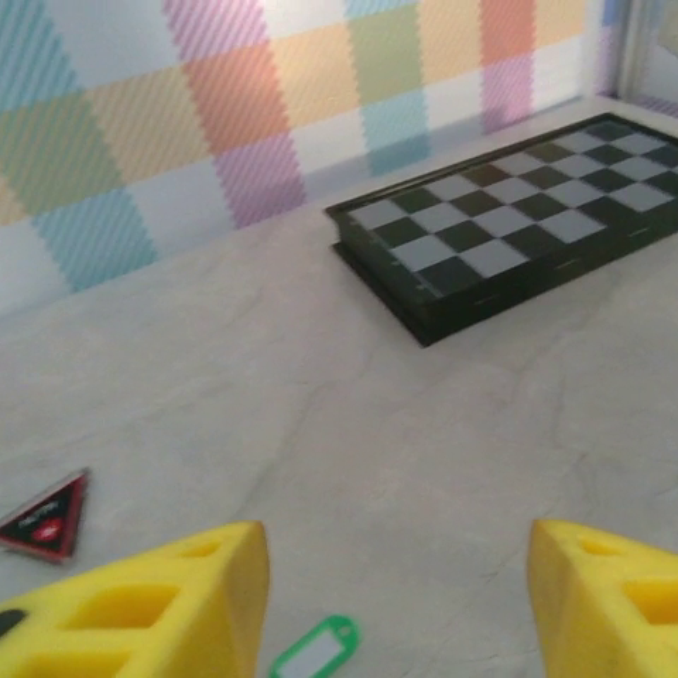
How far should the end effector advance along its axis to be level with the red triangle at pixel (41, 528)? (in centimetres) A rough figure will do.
18 cm in the pointing direction.

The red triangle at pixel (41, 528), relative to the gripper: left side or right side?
Looks like left.

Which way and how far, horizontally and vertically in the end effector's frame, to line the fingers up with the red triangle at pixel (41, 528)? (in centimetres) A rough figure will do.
Move 21 cm to the left and 18 cm down.

